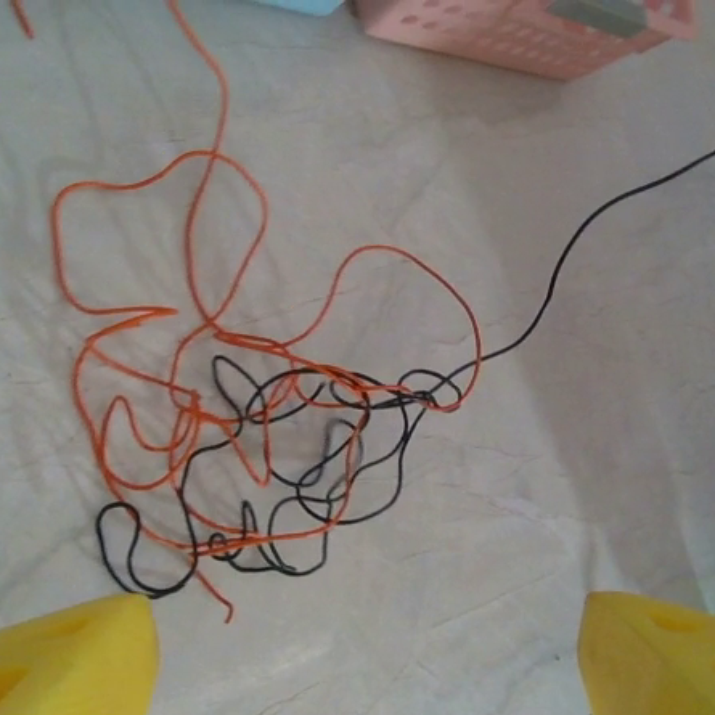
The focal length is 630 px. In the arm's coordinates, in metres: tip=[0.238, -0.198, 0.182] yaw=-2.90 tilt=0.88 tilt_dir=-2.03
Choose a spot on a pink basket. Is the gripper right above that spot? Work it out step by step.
Pink basket: at (551, 39)
Spot straight below the gripper: (79, 555)
Error right in the picture ≈ 0.218 m
Error up in the picture ≈ 0.273 m
Picture right, in the arm's axes = (cos(yaw), sin(yaw)) = (cos(-2.90), sin(-2.90)) = (-0.971, -0.239)
Picture up, in the arm's axes = (-sin(yaw), cos(yaw)) = (0.239, -0.971)
Move = error right × picture right + error up × picture up = 0.218 × (-0.971, -0.239) + 0.273 × (0.239, -0.971) = (-0.146, -0.317) m
Target = tip + move = (0.238, -0.198) + (-0.146, -0.317) = (0.092, -0.515) m
Distance to move = √((-0.146)² + (-0.317)²) = 0.349 m
Lined up (within 0.02 m)? 0.349 ≥ 0.02, so no
